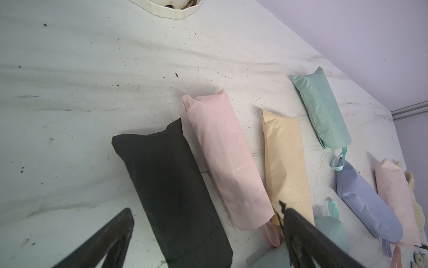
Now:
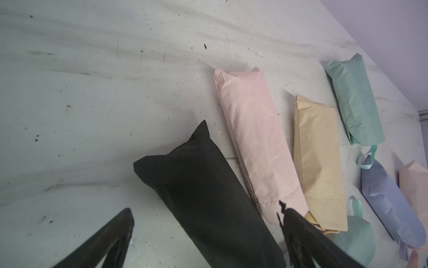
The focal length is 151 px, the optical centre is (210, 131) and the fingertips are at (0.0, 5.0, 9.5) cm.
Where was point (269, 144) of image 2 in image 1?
[233, 157]
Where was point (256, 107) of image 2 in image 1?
[219, 126]
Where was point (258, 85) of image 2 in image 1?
[221, 106]
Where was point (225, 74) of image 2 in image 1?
[191, 99]
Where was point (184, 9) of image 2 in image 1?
[156, 45]
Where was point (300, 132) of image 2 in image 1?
[267, 142]
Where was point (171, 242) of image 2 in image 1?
[147, 254]
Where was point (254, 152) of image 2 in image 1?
[219, 165]
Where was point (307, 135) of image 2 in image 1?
[273, 144]
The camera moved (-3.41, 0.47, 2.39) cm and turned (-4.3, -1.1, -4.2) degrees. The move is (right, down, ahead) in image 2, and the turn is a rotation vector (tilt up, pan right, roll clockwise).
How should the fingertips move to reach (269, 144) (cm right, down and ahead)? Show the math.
In image 1: (233, 157)
Lens distortion: small
Corrected for the turn = (233, 157) rotated by (4.3, 1.1, 4.2) degrees = (234, 147)
Shift in x = 234 - 269 = -35 px
Pixels from centre = 234 - 210 = 24 px
Depth = (focal length * move right - pixels from centre * move ahead) / shift = (151 * (-3.41) - 24 * 2.39) / (-35) = (-514.91 - 57.36) / (-35) = -572.27 / (-35) = 16.4 cm
Right of the camera: about 6.4 cm
Down from the camera: about 1.2 cm
From the fingertips = (right, down, depth) - fingertips = (6.4, 1.2, 16.4) - (0.0, 5.0, 9.5) = (6.4, -3.8, 6.9) cm
Between the fingers? no
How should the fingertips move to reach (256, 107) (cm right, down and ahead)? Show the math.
In image 1: (219, 126)
Lens distortion: small
Corrected for the turn = (219, 126) rotated by (4.3, 1.1, 4.2) degrees = (223, 115)
Shift in x = 223 - 256 = -33 px
Pixels from centre = 223 - 210 = 13 px
Depth = (focal length * move right - pixels from centre * move ahead) / shift = (151 * (-3.41) - 13 * 2.39) / (-33) = (-514.91 - 31.07) / (-33) = -545.98 / (-33) = 16.5 cm
Right of the camera = (x - centre x) * depth / focal length = (256 - 210) * 16.5 / 151 = 5.0 cm
Down from the camera = (y - centre y) * depth / focal length = (107 - 131) * 16.5 / 151 = -2.6 cm
From the fingertips = (right, down, depth) - fingertips = (5.0, -2.6, 16.5) - (0.0, 5.0, 9.5) = (5.0, -7.6, 7.0) cm
Between the fingers? no
